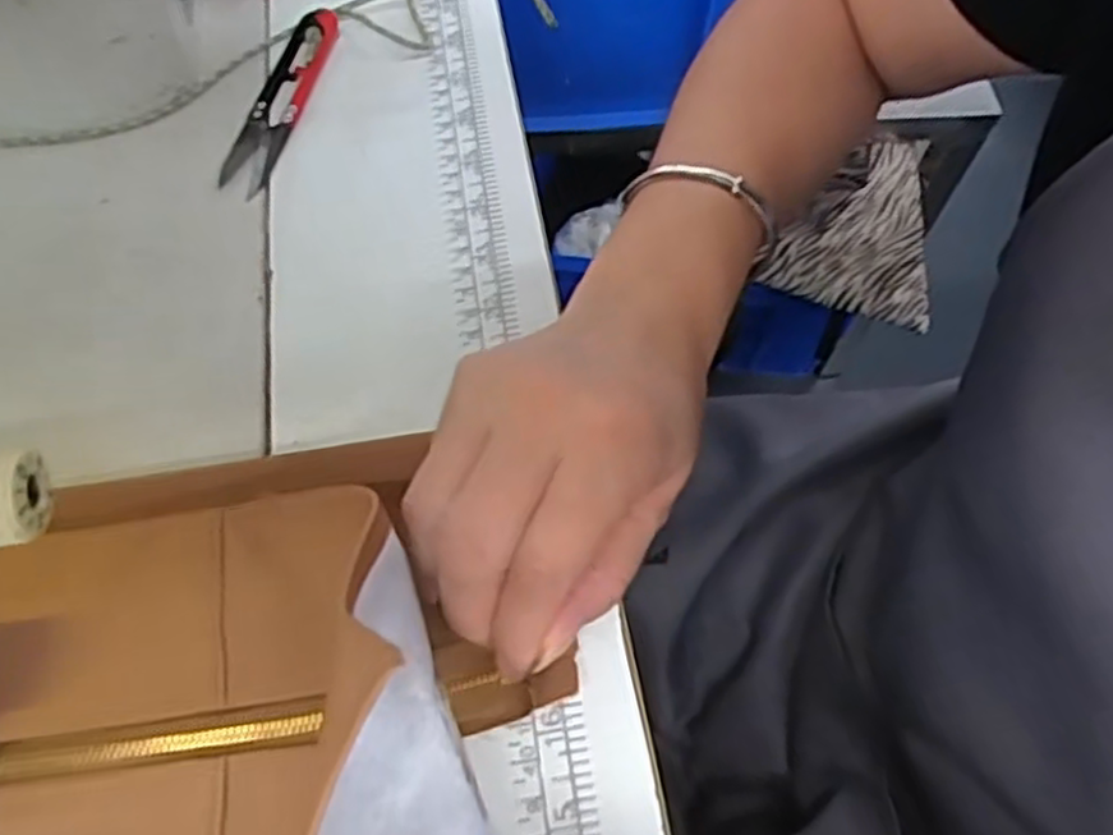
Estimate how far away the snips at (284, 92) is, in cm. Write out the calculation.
Opposite edges: (336, 14), (248, 193)
Actual size: about 8.9 cm
Size in the image = sqrt((336 - 248)^2 + (193 - 14)^2) = 199 px
Focal length: about 900 px
Distance from the camera = focal length * actual size / size in the image = 900 * 8.9 / 199 = 40.3 cm
